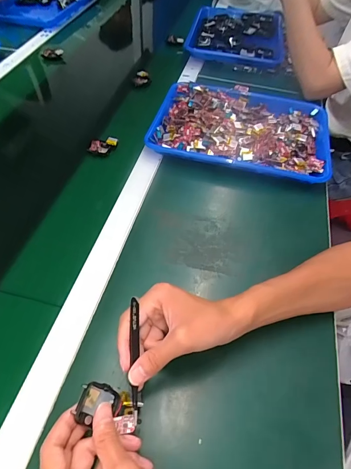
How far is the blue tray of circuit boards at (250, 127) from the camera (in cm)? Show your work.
Endpoints: (148, 129), (332, 166)
Physical size ≈ 37.4 cm
Apparent size = √((332 − 148)² + (166 − 129)²) = 188 px
Focal length ≈ 330 px
Distance = focal length × physical size ÷ apparent size = 330 × 37.4 ÷ 188 = 65.6 cm
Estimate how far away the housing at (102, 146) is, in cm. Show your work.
Endpoints: (87, 149), (117, 144)
Physical size ≈ 5.7 cm
Apparent size = √((117 − 87)² + (149 − 144)²) = 30 px
Distance = focal length × physical size ÷ apparent size = 330 × 5.7 ÷ 30 = 62.7 cm
